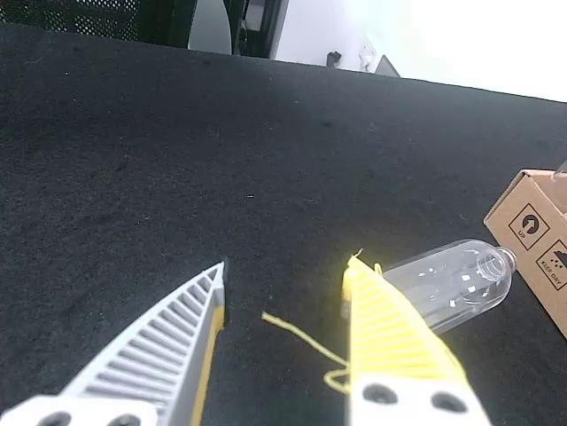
- What's the length of the vector from the point at [292, 399] to the point at [208, 263]? (Unit: millimeters) No need to be exact. Digits only.
= 83
- What's the length of the vector from the point at [453, 203] to the point at [437, 16]? (Unit: millimeters) No need to be exact. Digits only.
= 1021
- What's the length of the vector from the point at [511, 197] to the point at [315, 356]? (Unit: millimeters) No need to be exact. Digits only.
= 182
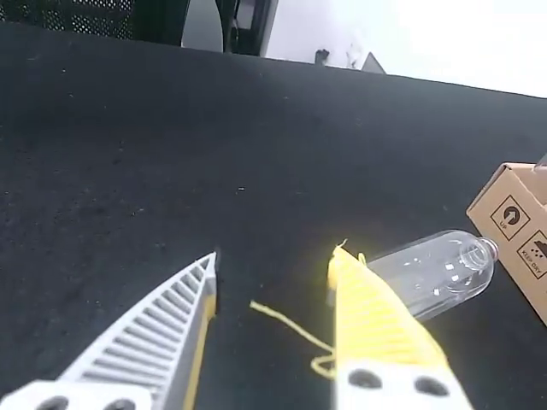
- What's the length of the vector from the point at [192, 178] to the point at [239, 320]? (Unit: millimeters) No need to be exact. Digits only.
= 107
- What's the length of the vector from the point at [208, 63] to the point at [305, 326]? (Unit: millimeters) No need to be exact. Digits only.
= 275
- What's the length of the vector from the point at [534, 228] to the point at [65, 218]? (Unit: millimeters) No need to be exact. Digits only.
= 288
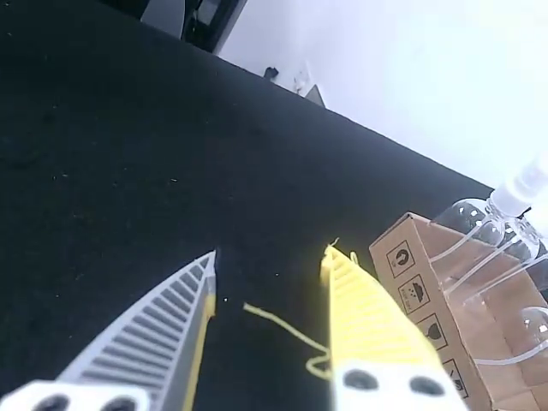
- What's the length of the vector from the point at [398, 127] to the point at [145, 80]? (Unit: millimeters) No need to be exact. Digits only.
= 863
- What's the length of the vector from the point at [191, 195] to the point at [378, 254]? (Unit: millimeters) No need to be exact. Digits only.
= 166
- What's the length of the vector from the point at [218, 316] to the point at [355, 50]? (Unit: millimeters) No need to be exact. Digits only.
= 1250
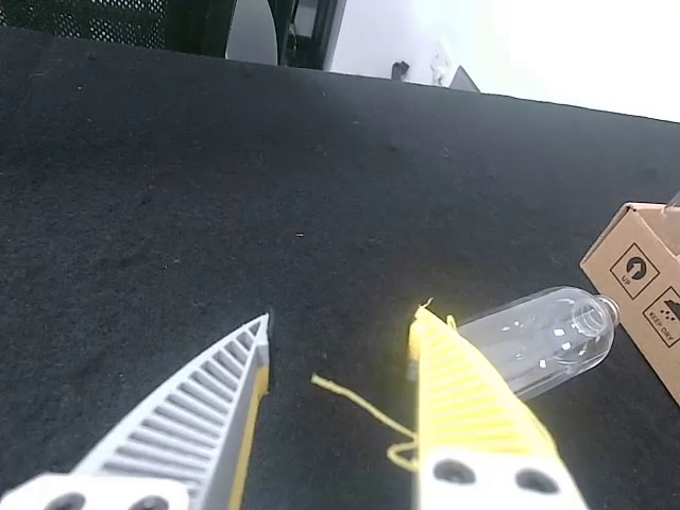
- What's the length of the vector from the point at [612, 21] to the point at [451, 239]? (Unit: millimeters) No need to be exact. Digits only.
= 842
- What's the length of the vector from the point at [228, 136] to the point at [215, 248]? (Unit: millimeters) No need to be exact. Digits only.
= 101
- What's the length of the vector from the point at [544, 463] to the point at [324, 103]? (Unit: millimeters) No need to be exact. Digits only.
= 337
